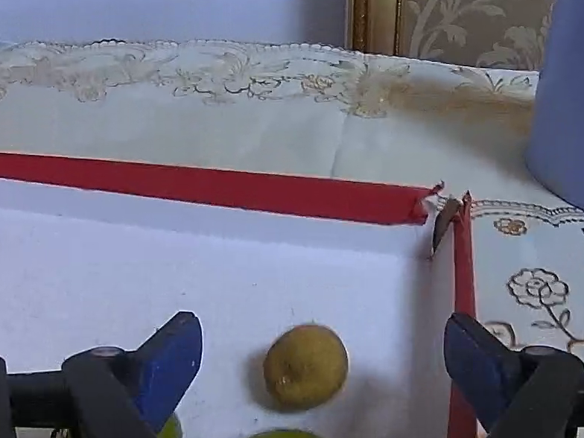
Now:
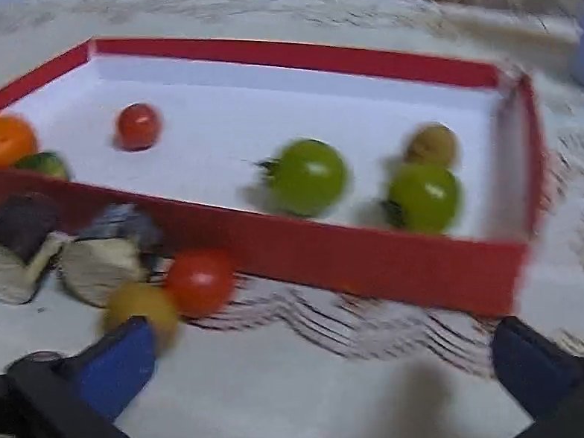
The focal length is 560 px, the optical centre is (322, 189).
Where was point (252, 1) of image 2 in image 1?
[144, 64]
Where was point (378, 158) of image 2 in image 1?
[245, 357]
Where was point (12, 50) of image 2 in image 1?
out of view
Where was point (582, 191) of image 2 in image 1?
hidden
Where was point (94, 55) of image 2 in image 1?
out of view
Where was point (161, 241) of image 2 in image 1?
out of view
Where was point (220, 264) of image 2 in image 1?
out of view
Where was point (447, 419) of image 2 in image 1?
out of view
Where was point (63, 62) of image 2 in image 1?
out of view
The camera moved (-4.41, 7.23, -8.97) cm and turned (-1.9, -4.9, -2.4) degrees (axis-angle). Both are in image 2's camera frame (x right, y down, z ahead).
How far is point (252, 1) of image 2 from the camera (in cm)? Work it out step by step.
Same point in image 1: (144, 64)
Lens distortion: too large to triangulate
Depth by eye ≈ 62.9 cm
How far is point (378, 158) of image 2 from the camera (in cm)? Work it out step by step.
Same point in image 1: (245, 357)
Lens distortion: too large to triangulate
Depth by eye ≈ 29.8 cm
